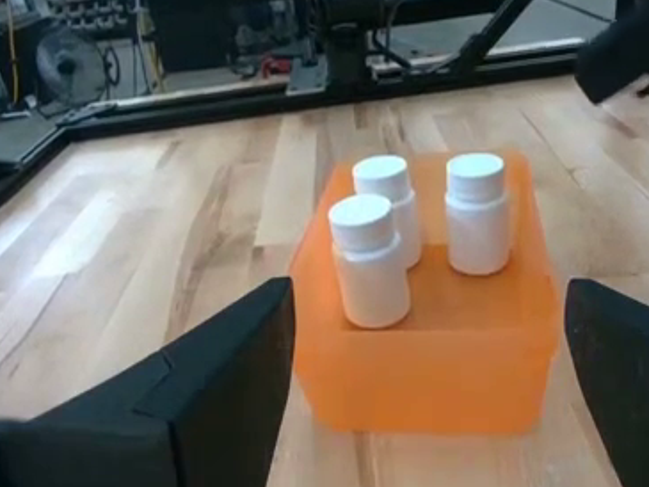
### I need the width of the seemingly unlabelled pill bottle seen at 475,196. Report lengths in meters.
0.038 m

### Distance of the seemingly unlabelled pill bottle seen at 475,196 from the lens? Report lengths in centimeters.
35.8 cm

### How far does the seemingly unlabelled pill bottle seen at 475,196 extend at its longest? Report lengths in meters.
0.079 m

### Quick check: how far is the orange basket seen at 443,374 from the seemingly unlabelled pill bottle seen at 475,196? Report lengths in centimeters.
13.7 cm

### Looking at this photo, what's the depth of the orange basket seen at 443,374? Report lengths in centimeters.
25.1 cm

